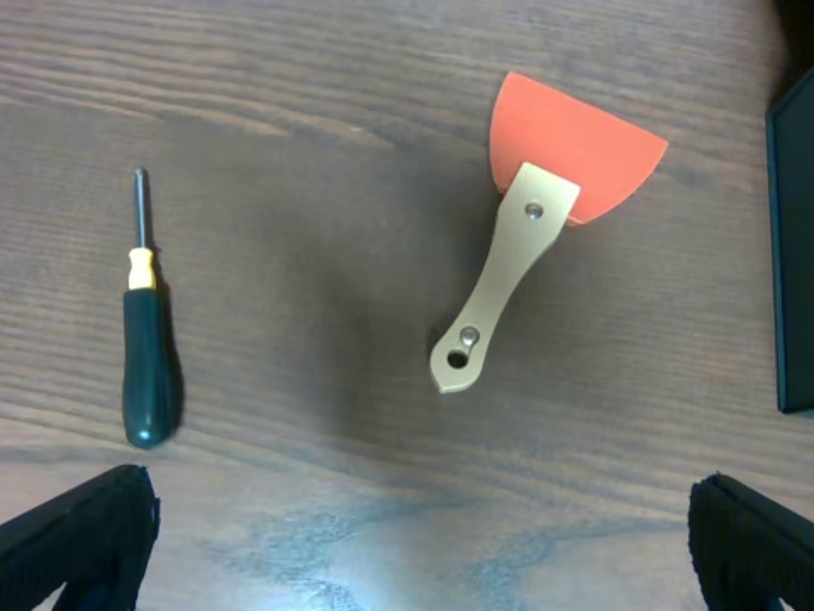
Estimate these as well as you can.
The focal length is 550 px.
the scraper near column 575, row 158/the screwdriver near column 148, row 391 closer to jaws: the screwdriver
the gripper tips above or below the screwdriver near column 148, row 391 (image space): below
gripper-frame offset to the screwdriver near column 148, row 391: left by 128 mm, down by 74 mm, forward by 139 mm
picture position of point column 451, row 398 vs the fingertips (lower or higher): higher
